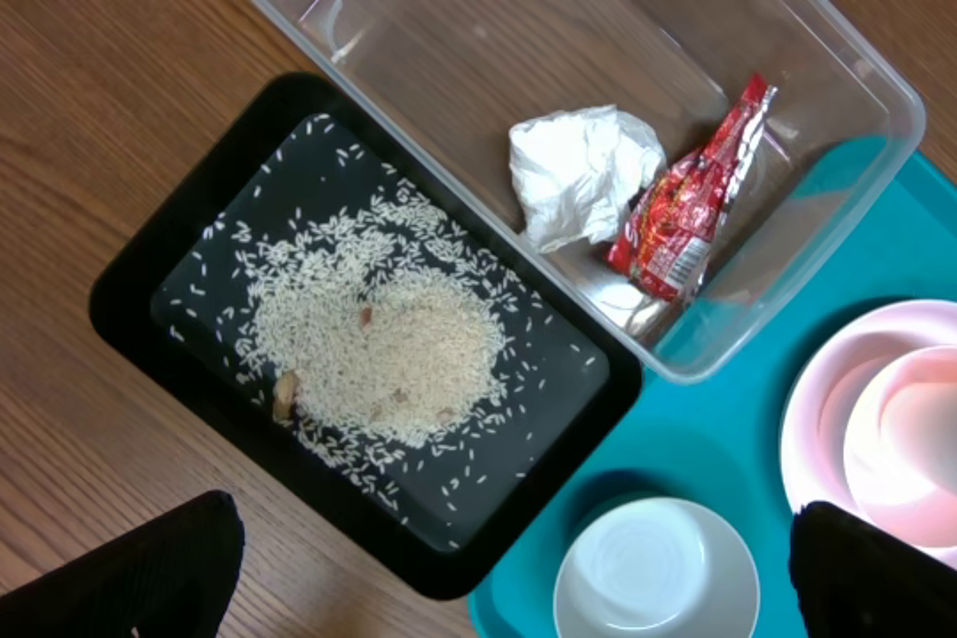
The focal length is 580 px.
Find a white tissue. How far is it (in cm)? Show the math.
Pixel: (585, 153)
Endpoints: (514, 189), (664, 160)
Apparent span = sqrt((664 - 514)^2 + (189 - 160)^2) = 153 px
Actual span ≈ 8.6 cm
Depth = focal length * actual span / apparent span = 580 * 8.6 / 153 = 32.6 cm
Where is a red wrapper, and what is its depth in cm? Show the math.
Pixel: (661, 248)
Endpoints: (642, 290), (763, 79)
Apparent span = sqrt((763 - 642)^2 + (290 - 79)^2) = 243 px
Actual span ≈ 13.4 cm
Depth = focal length * actual span / apparent span = 580 * 13.4 / 243 = 32.0 cm
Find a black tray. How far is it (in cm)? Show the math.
Pixel: (149, 277)
Endpoints: (183, 182), (549, 497)
Apparent span = sqrt((549 - 183)^2 + (497 - 182)^2) = 483 px
Actual span ≈ 27.8 cm
Depth = focal length * actual span / apparent span = 580 * 27.8 / 483 = 33.4 cm
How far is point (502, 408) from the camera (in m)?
0.36
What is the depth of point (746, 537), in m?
0.38
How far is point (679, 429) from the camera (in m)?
0.37
